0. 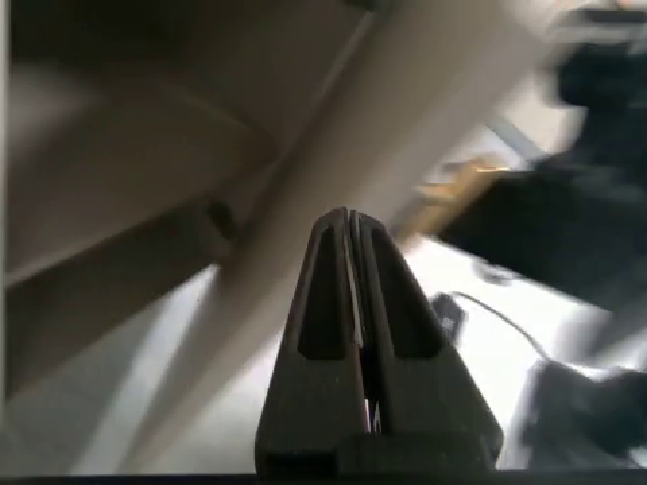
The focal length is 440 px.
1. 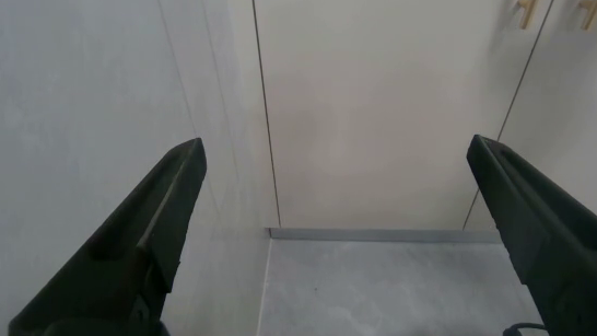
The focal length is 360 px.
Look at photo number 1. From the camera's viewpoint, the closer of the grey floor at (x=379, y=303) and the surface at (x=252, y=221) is the surface at (x=252, y=221).
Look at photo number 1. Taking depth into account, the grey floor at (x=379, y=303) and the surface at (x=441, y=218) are 224 mm apart.
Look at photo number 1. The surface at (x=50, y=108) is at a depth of 162 mm.
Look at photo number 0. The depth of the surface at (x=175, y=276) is 700 mm.
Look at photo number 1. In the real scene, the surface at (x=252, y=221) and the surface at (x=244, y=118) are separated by 184 mm, point to point.
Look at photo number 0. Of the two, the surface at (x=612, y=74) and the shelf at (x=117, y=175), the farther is the shelf at (x=117, y=175).
